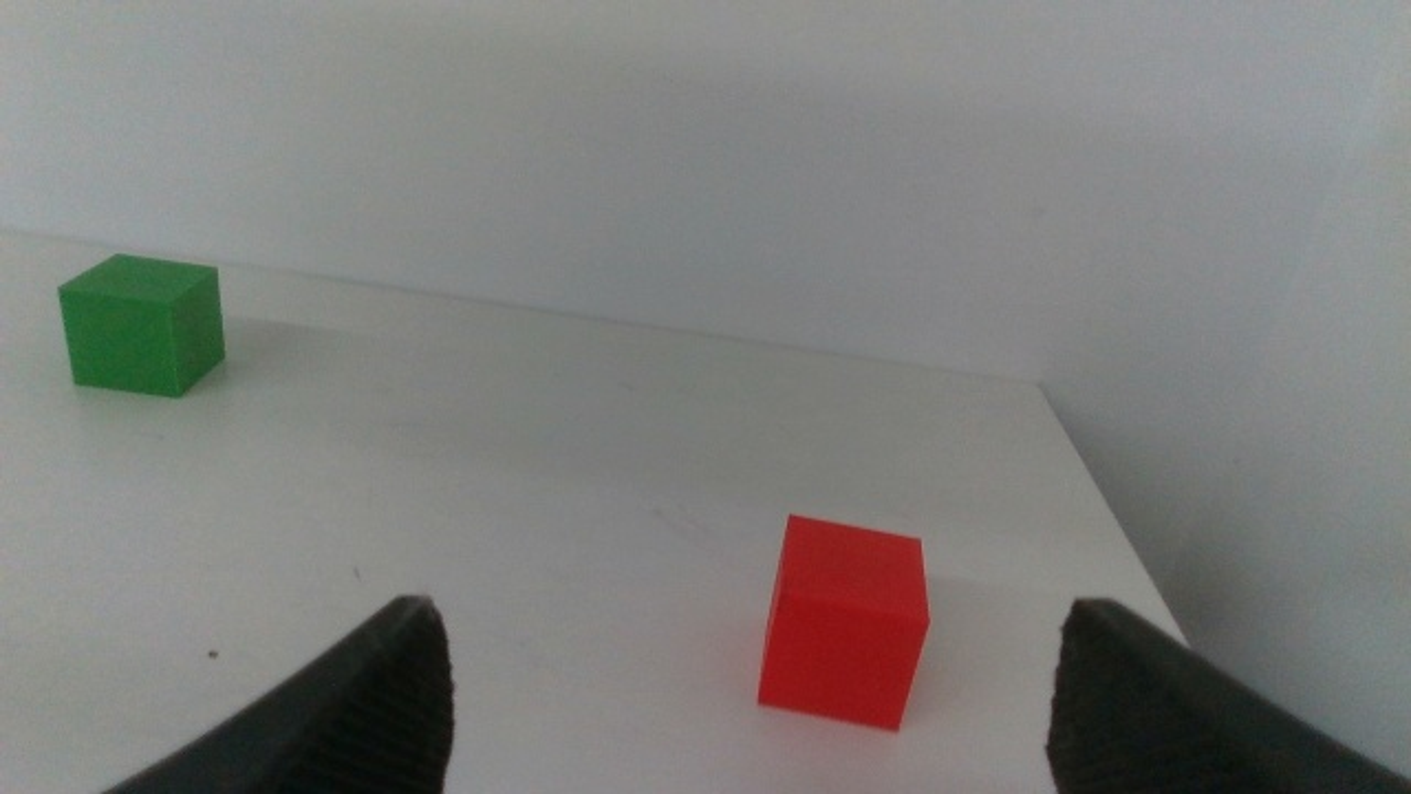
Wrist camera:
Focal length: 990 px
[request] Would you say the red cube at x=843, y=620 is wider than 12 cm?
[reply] No.
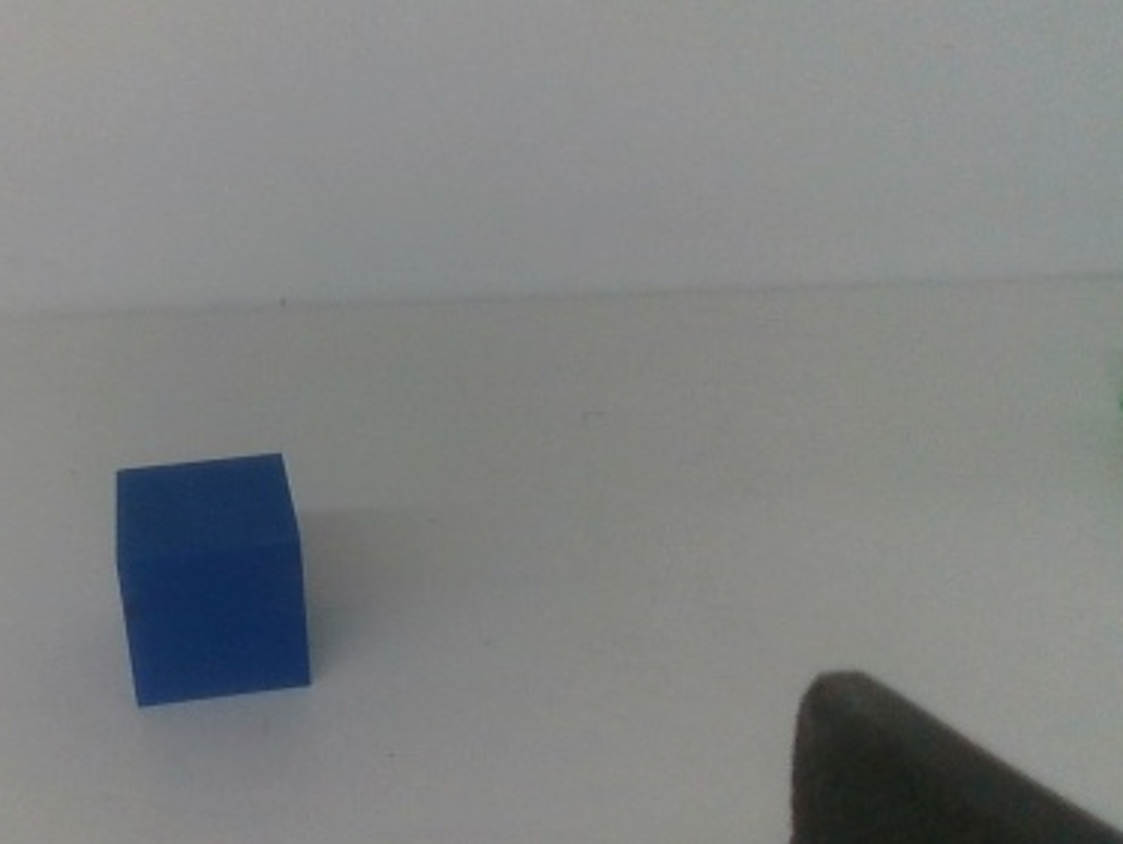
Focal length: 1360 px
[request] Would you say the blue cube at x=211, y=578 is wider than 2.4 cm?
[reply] Yes.
